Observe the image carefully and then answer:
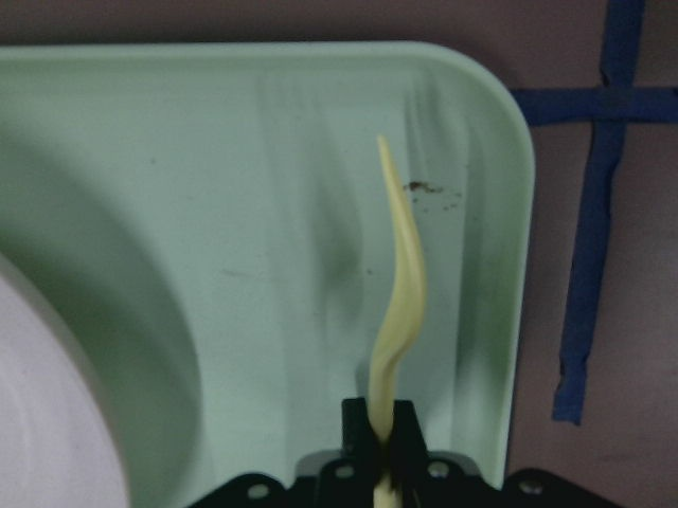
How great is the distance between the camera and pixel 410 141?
139mm

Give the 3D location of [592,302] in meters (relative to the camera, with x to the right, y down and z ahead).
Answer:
(0.079, 0.016, 0.156)

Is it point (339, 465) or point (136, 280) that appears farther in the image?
point (136, 280)

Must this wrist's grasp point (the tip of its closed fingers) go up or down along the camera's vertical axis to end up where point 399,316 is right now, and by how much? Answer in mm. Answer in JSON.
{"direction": "up", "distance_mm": 40}

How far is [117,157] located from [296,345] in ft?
0.253

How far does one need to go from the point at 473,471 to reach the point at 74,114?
0.139 meters

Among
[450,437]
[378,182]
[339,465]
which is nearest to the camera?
[339,465]

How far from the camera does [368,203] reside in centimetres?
14.4

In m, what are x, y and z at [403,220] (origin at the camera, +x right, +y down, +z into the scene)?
(0.017, -0.009, 0.141)

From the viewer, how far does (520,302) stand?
0.143 meters

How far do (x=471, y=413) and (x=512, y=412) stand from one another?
0.60 inches

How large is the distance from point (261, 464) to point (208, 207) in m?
0.091

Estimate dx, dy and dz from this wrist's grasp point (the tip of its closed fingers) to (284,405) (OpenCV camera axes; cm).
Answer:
(-3.1, -0.8, 0.3)

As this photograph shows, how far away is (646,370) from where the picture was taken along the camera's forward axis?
0.536ft

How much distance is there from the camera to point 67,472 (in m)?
0.164

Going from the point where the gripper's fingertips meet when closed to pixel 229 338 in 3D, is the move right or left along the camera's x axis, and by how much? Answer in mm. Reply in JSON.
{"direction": "left", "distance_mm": 48}

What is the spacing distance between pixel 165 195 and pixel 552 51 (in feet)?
0.381

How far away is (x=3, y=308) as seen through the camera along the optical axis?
5.72 inches

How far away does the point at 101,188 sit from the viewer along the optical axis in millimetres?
141

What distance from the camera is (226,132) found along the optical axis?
0.137 metres

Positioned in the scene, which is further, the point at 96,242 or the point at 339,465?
the point at 96,242

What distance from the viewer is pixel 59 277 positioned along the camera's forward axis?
0.148 m

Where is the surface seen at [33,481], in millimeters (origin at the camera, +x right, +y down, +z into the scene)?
(-107, 79, 166)

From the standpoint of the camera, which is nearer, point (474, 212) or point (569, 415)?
point (474, 212)

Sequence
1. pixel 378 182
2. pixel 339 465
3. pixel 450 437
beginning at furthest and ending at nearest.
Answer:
pixel 450 437
pixel 378 182
pixel 339 465

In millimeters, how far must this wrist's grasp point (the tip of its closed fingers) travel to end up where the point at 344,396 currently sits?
16

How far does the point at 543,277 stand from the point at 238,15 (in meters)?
0.117
